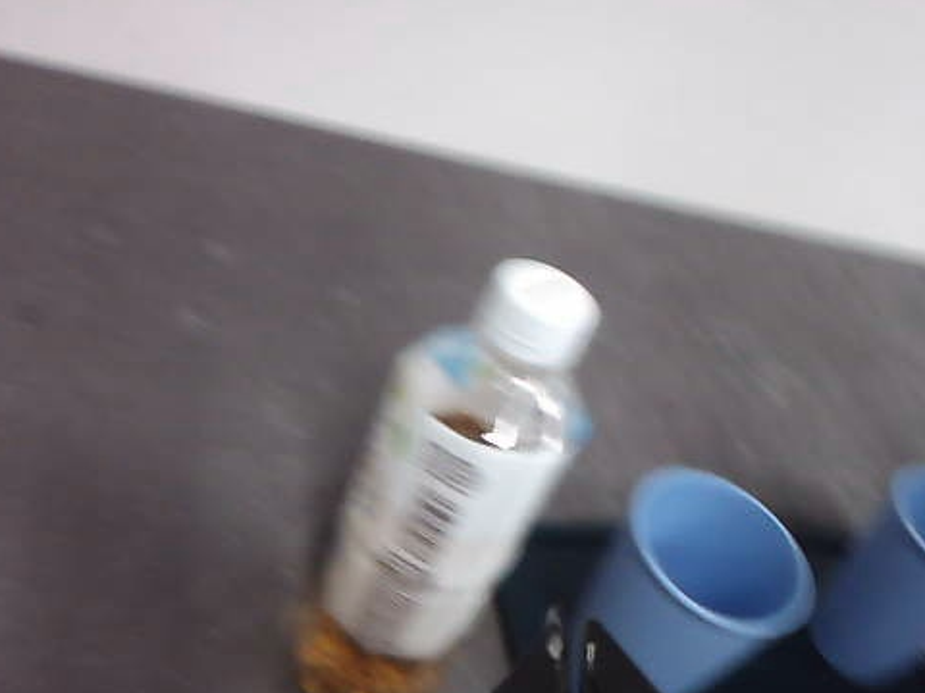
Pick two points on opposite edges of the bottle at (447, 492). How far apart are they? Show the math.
Real size ≈ 6.1 cm
Edge pixels: (369, 446), (523, 538)
Size in pixels = √((523 − 369)² + (538 − 446)²) = 179 px
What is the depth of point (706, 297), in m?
0.756
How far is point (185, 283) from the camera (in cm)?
51.1
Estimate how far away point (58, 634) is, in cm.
34.6
